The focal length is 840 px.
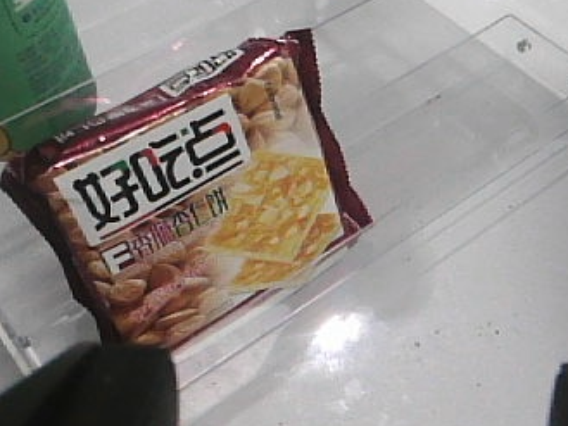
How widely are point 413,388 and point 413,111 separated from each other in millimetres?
191

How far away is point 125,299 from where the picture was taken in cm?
37.7

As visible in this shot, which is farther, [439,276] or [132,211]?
[439,276]

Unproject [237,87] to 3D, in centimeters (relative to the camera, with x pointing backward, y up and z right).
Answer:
(-36.6, 5.4, -2.0)

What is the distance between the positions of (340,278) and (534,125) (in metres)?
0.162

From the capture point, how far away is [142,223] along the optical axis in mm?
365

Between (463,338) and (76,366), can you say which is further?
(463,338)

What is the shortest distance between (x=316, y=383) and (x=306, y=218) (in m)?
0.080

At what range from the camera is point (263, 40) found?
385 millimetres

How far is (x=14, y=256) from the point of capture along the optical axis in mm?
478

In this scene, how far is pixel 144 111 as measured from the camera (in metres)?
0.359

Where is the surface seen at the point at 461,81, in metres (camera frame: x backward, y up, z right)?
(-0.533, 0.084, 0.114)

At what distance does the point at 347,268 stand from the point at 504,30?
222 mm

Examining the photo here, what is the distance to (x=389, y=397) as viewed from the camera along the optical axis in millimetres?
399

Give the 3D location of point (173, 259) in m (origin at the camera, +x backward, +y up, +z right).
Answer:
(-0.381, -0.021, -0.048)

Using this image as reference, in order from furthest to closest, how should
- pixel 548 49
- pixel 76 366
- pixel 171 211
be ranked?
pixel 548 49
pixel 171 211
pixel 76 366

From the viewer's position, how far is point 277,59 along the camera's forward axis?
1.223 feet

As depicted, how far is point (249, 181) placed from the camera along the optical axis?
387 millimetres

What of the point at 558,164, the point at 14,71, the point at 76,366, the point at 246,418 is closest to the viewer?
the point at 76,366

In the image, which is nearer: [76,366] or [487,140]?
[76,366]

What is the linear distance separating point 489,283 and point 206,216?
0.155 m

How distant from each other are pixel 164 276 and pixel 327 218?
0.087 metres

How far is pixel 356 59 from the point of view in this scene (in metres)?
0.555
